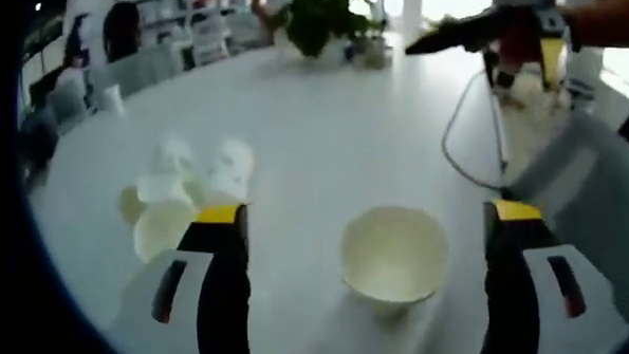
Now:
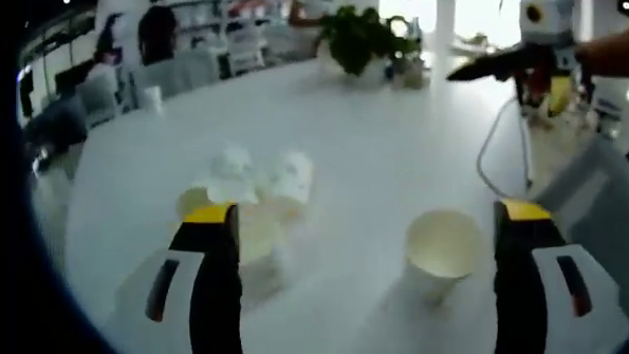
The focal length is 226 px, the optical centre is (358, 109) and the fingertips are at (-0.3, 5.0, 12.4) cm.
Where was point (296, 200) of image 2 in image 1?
[231, 194]
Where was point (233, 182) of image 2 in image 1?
[170, 177]
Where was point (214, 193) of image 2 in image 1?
[143, 191]
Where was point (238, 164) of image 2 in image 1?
[175, 157]
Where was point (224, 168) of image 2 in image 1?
[162, 162]
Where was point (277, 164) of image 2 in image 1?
[214, 155]
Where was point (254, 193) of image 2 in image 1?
[183, 189]
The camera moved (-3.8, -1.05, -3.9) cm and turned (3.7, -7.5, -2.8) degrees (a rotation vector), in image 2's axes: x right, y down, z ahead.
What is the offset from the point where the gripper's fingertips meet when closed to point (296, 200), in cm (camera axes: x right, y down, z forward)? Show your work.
Same point in image 1: (231, 194)
Lens distortion: too large to triangulate
Estimated depth ≈ 25.5 cm
Right of the camera ≈ -7.7 cm
Down from the camera ≈ 11.2 cm
From the fingertips = (right, down, depth) − fingertips = (-7.7, 11.2, 25.5) − (-0.3, 5.0, 12.4) = (-7.4, 6.2, 13.1) cm
Between the fingers? no
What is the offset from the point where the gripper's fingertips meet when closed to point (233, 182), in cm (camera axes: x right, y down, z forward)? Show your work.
Same point in image 1: (170, 177)
Lens distortion: too large to triangulate
Estimated depth ≈ 22.6 cm
Right of the camera ≈ -14.8 cm
Down from the camera ≈ 8.6 cm
From the fingertips = (right, down, depth) − fingertips = (-14.8, 8.6, 22.6) − (-0.3, 5.0, 12.4) = (-14.5, 3.6, 10.2) cm
Between the fingers? no
